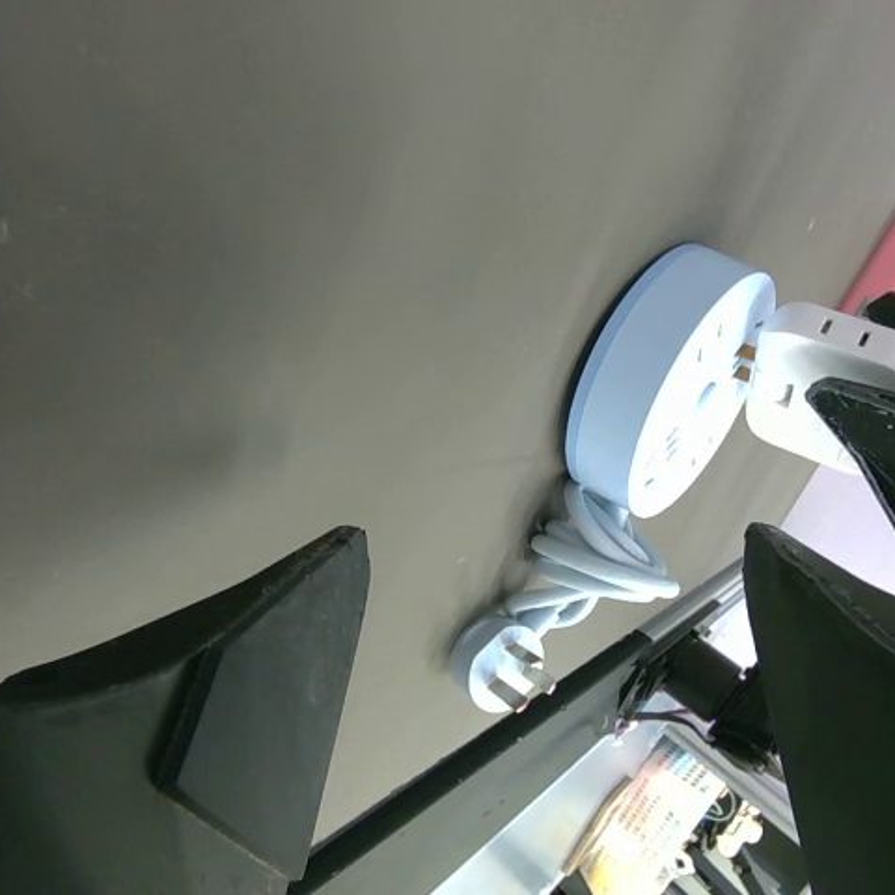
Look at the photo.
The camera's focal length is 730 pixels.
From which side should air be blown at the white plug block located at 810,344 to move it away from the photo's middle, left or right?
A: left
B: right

A

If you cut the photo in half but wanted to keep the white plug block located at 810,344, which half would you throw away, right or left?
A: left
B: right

A

